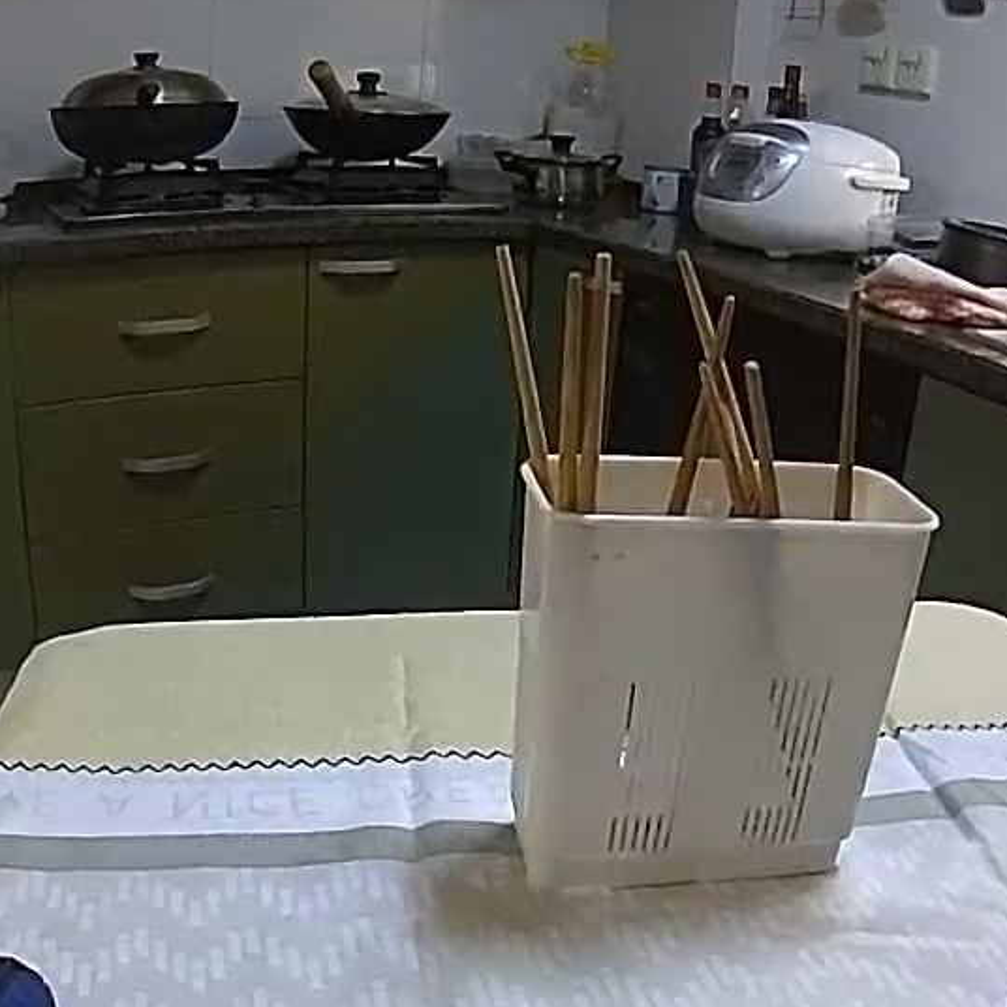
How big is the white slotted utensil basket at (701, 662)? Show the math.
True span: about 14.0 cm
Edge pixels: (517, 668), (891, 682)
Span in the image = sqrt((891 - 517)^2 + (682 - 668)^2) = 374 px
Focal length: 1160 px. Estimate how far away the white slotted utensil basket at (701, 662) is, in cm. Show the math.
Depth = focal length * true span / span in the image = 1160 * 14.0 / 374 = 43.4 cm
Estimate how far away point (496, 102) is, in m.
2.27
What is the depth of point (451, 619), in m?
0.65
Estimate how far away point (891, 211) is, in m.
1.65
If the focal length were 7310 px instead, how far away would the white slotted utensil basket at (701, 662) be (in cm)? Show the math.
Depth = focal length * true span / span in the image = 7310 * 14.0 / 374 = 273.6 cm
